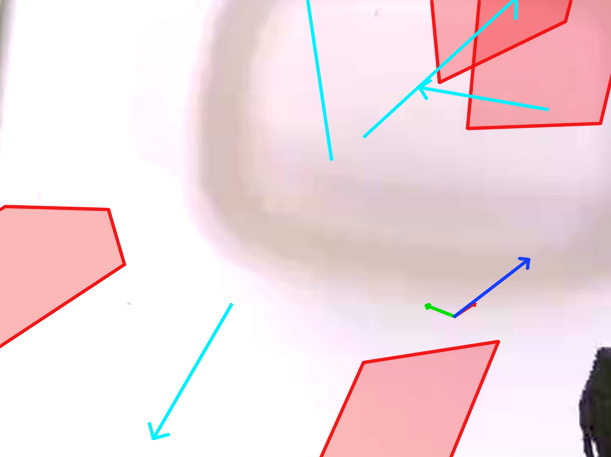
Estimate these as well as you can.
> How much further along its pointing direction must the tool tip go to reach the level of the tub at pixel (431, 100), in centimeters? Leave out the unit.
19.6
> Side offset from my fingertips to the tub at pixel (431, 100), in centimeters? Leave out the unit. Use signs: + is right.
6.7
